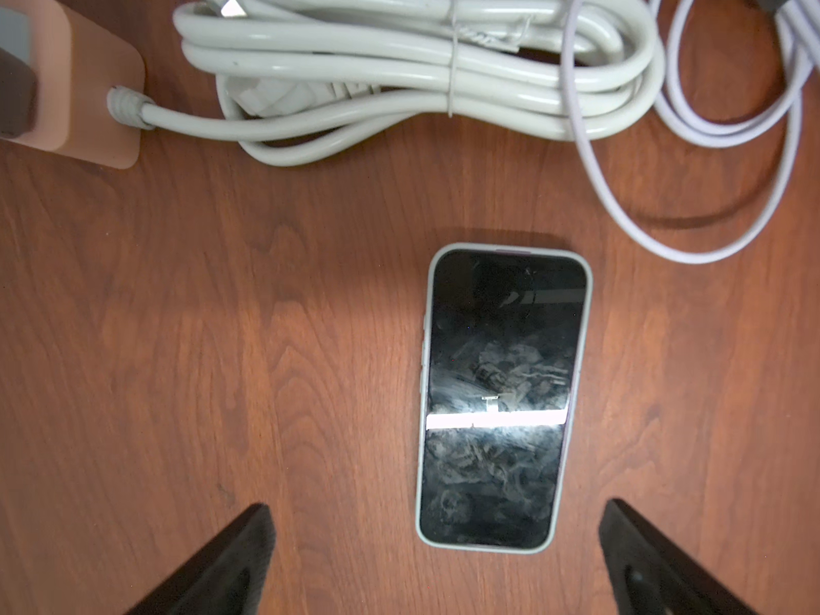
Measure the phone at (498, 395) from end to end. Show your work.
Actual size ≈ 14.9 cm
Edges: (483, 550), (513, 247)
Apparent size = √((513 - 483)² + (550 - 247)²) = 304 px
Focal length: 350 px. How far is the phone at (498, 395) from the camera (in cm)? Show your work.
Depth = focal length · actual size / apparent size = 350 · 14.9 / 304 = 17.2 cm
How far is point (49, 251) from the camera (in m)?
0.17
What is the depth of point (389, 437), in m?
0.18
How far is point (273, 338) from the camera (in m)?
0.17
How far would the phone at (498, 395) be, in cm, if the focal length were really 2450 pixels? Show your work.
Depth = focal length · actual size / apparent size = 2450 · 14.9 / 304 = 120.1 cm
